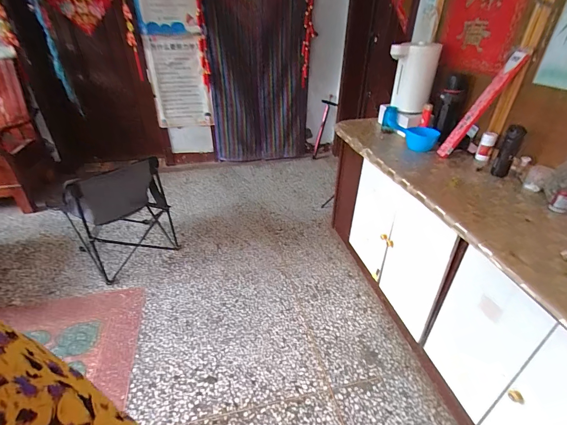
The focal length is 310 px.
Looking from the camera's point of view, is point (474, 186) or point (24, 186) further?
point (24, 186)

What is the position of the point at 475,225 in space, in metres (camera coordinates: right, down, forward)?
(0.632, 0.043, 1.009)

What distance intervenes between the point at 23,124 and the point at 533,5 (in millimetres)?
2758

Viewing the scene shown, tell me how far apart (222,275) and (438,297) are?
42.98 inches

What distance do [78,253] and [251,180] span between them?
1304 millimetres

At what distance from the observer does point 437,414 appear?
3.880 ft

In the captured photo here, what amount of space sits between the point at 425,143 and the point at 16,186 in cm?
241.7

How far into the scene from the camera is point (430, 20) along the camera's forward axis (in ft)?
5.619

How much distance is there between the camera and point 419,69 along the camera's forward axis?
1.660 metres

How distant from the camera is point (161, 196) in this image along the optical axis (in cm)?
169.3

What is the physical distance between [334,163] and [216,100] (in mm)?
1217

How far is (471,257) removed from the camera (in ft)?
3.312

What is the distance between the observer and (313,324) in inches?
59.42

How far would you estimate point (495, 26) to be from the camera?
1.404 m

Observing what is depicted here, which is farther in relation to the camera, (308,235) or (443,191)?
(308,235)

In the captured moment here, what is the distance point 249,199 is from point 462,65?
1540mm

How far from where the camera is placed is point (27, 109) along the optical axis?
6.755ft

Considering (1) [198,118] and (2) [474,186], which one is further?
(1) [198,118]

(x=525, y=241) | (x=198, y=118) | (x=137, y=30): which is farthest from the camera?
(x=198, y=118)

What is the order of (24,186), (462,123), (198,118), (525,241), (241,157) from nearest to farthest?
(525,241), (462,123), (24,186), (198,118), (241,157)

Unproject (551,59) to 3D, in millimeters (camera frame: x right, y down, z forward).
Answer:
(1014, -579, 1157)

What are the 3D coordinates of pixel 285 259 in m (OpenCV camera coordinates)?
(0.011, 0.289, 1.865)

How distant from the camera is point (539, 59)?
1.204 m
